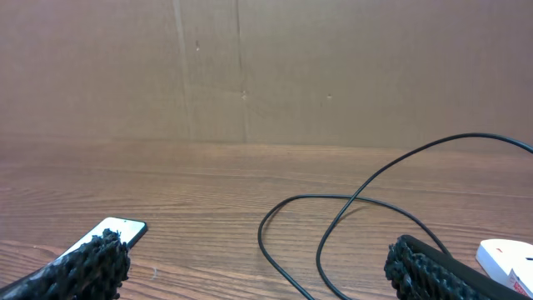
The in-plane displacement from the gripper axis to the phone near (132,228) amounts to 19 centimetres to the left and 19 centimetres down.
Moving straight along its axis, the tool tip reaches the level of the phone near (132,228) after 22 centimetres.
